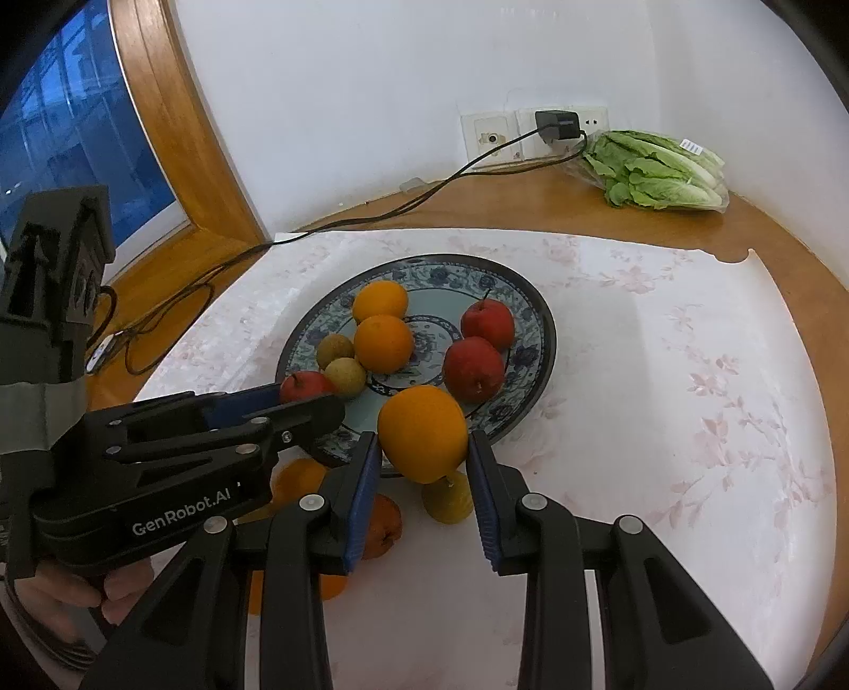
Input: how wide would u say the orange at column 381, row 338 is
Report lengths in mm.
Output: approximately 35 millimeters
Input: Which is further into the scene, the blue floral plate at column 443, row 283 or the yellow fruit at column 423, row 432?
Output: the blue floral plate
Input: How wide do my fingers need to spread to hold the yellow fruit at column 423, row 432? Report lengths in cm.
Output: approximately 3 centimeters
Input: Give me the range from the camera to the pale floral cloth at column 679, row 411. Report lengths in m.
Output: approximately 0.14 meters
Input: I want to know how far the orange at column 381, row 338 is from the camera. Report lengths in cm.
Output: approximately 18 centimeters
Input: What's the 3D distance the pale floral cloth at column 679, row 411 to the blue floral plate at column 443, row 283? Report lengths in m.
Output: approximately 0.18 meters
